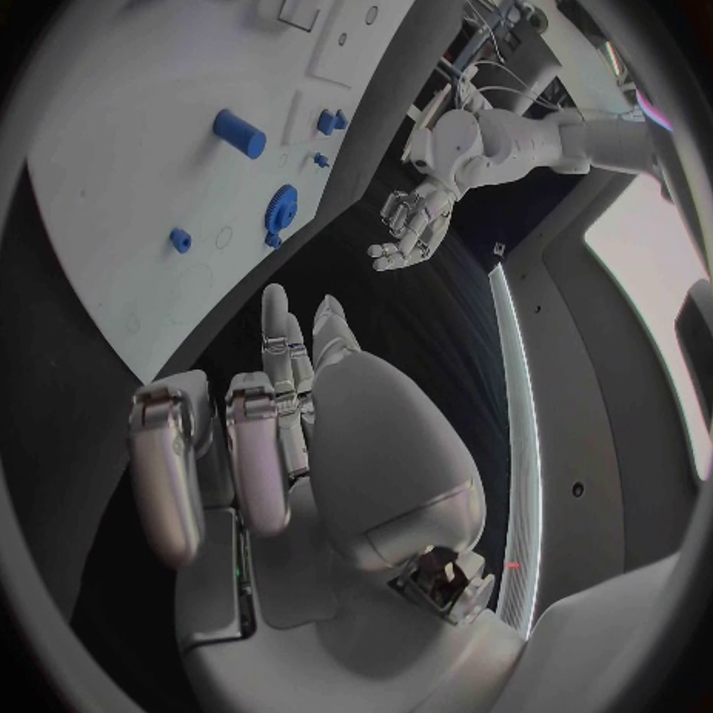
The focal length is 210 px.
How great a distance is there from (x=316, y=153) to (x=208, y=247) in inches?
7.49

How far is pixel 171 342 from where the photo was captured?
0.572ft

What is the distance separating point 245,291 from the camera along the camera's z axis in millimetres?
324

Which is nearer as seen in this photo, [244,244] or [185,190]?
[185,190]

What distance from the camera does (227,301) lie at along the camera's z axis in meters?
0.276

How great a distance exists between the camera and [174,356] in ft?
0.643

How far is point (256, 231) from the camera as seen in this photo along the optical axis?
0.768 feet

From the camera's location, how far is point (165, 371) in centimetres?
18.9

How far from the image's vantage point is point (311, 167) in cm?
25.8

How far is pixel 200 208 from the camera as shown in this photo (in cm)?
11.9

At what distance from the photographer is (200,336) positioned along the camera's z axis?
0.243 metres

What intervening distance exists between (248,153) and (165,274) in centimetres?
10.2

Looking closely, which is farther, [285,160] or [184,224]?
[285,160]

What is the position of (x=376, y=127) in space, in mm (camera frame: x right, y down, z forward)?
(53, -449, 389)

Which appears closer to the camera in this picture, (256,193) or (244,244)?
(256,193)

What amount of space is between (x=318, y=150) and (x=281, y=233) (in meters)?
0.122

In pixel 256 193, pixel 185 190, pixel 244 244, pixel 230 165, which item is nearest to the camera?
pixel 185 190

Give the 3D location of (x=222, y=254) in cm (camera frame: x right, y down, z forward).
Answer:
(-14.8, -9.0, 19.1)

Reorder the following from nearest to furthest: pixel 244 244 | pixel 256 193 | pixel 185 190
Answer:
pixel 185 190
pixel 256 193
pixel 244 244

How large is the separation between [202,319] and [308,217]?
0.877 feet

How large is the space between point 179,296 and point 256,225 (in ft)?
0.398

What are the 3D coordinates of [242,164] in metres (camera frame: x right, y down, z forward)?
(-0.098, -0.133, 0.133)

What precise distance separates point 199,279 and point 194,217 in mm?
70
